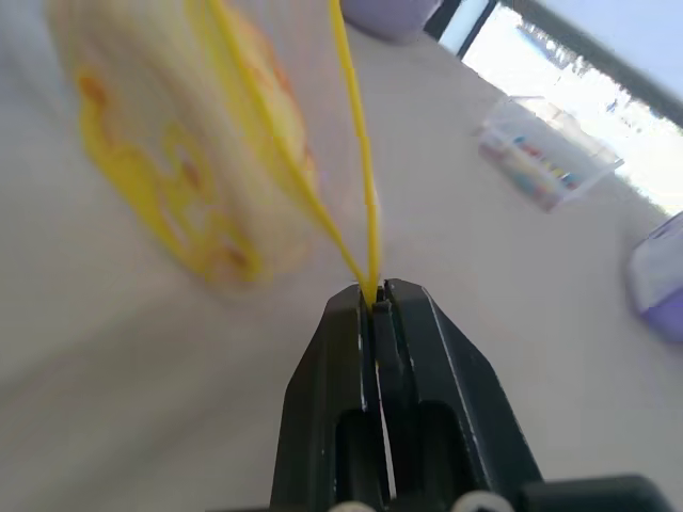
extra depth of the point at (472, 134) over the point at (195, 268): 23.9 cm
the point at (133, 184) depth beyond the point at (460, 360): 7.1 cm
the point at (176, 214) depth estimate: 13.7 cm
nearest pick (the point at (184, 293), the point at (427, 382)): the point at (427, 382)
